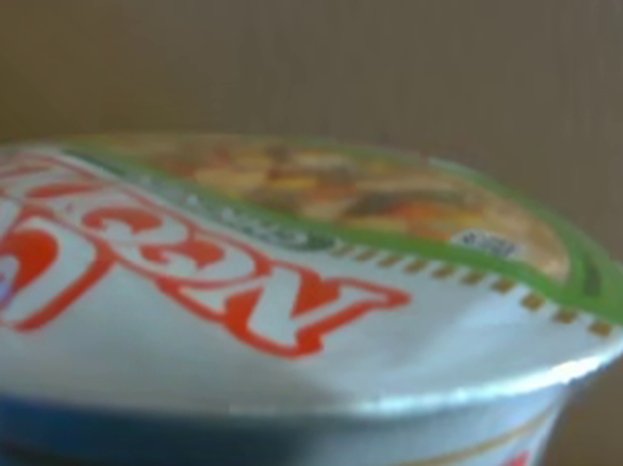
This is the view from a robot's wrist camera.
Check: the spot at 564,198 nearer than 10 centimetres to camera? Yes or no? no
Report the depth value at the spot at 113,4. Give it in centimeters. approx. 18.0 centimetres
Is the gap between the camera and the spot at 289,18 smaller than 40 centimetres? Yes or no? yes
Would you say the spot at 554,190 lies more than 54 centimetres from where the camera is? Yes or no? no
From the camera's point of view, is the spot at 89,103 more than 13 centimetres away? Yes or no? yes
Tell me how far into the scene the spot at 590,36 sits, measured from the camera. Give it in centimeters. approx. 19.0 centimetres
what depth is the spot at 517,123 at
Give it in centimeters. approx. 21.4 centimetres
